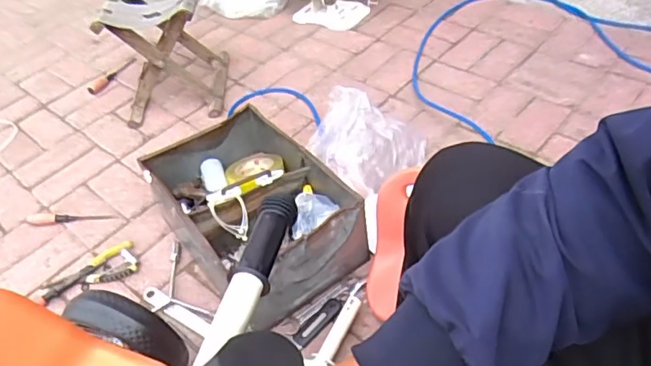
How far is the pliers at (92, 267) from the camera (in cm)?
112.6
